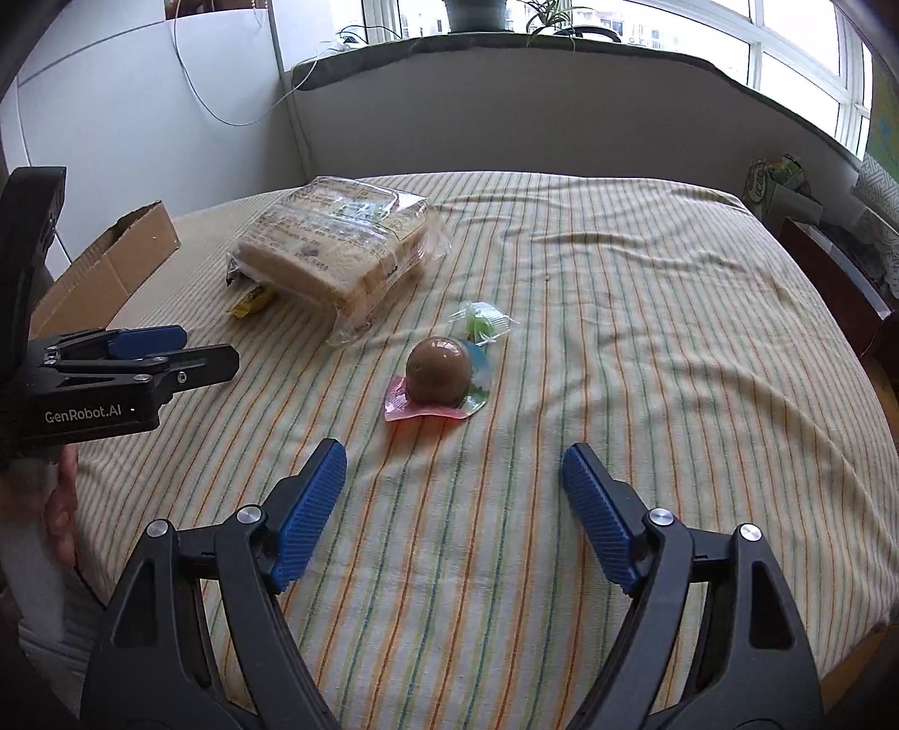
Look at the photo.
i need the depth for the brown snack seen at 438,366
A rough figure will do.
13 centimetres
